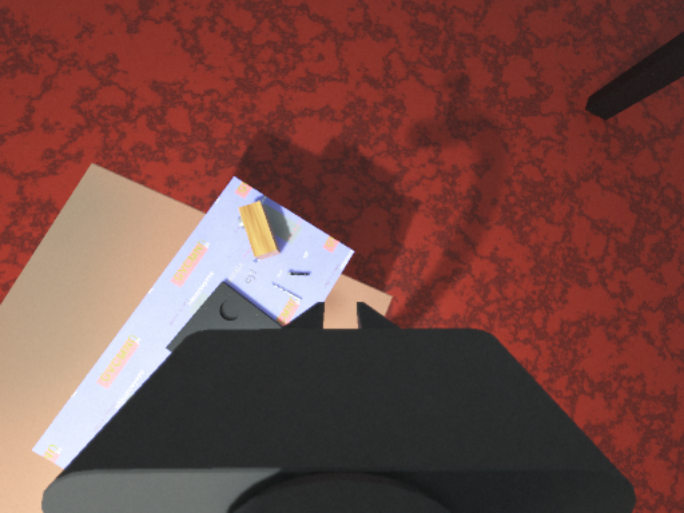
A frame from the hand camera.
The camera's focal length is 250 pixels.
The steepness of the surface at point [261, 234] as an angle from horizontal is 1 deg.
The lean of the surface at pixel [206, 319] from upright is 90 deg.
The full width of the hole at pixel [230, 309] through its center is 32 mm.
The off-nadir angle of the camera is 9 deg.
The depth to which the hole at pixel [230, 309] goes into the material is 6 mm.
